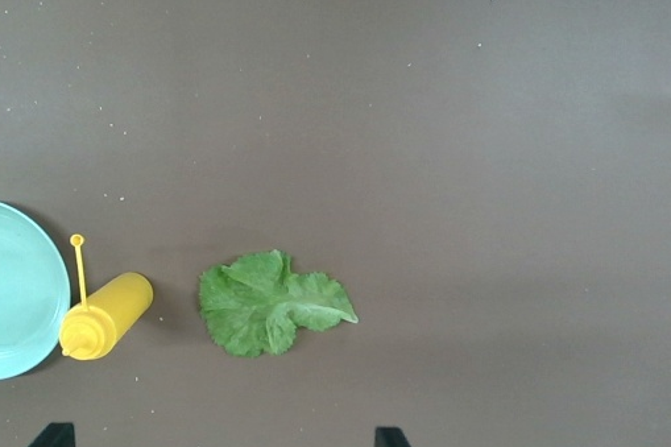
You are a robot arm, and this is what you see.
<question>If x runs from the photo's left edge rightward, is the yellow squeeze bottle located at x=94, y=326's x minus the green lettuce leaf's x positive?
a: no b: yes</question>
<answer>a</answer>
<question>After turning this image a quarter turn clockwise, is the yellow squeeze bottle located at x=94, y=326 above or below the green lettuce leaf?
a: below b: above</question>
<answer>b</answer>
